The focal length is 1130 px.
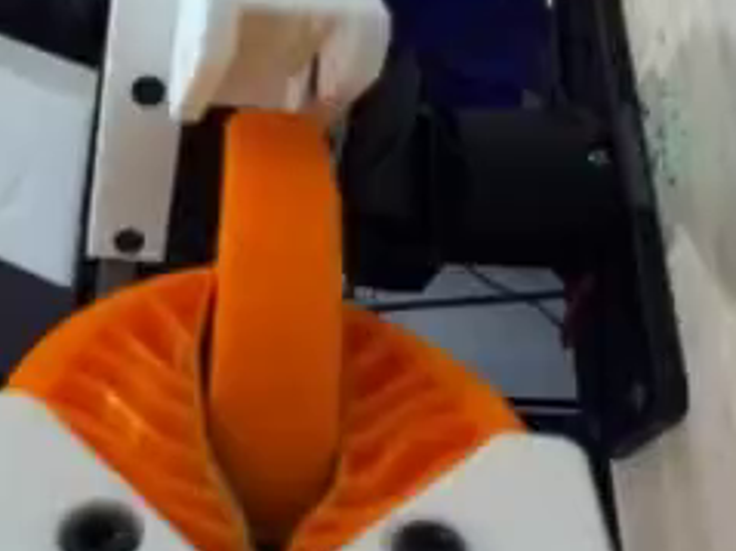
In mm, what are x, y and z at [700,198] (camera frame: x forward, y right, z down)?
(396, 111, -27)

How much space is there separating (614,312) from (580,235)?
0.03 meters

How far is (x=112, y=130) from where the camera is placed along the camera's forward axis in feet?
0.85

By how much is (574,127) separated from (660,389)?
0.10 meters

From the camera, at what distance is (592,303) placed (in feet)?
1.47

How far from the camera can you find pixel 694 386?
0.40 metres

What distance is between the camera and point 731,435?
1.212 feet

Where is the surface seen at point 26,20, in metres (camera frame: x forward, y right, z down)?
(0.325, -0.102, -0.077)

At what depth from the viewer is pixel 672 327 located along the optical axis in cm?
40.6

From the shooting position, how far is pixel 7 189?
0.949 ft

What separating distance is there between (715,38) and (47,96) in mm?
230

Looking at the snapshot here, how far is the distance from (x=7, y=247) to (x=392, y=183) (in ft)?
0.46

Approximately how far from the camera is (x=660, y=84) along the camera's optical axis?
42.9 cm

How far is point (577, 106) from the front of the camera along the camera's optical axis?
1.474 feet

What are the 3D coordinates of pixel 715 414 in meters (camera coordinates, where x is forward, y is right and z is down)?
(0.381, 0.110, 0.044)

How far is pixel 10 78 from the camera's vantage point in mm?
279
